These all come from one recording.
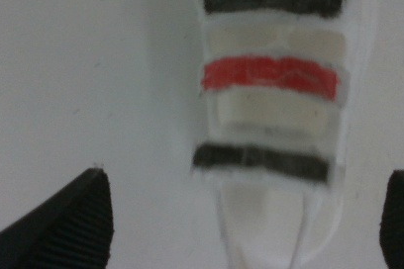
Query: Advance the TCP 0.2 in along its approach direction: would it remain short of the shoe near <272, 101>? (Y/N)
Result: Y
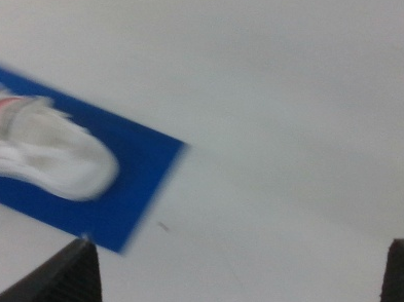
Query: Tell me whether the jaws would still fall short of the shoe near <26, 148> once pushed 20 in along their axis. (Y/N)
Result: N
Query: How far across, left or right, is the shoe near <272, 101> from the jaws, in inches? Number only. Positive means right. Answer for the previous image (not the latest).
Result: 0.3
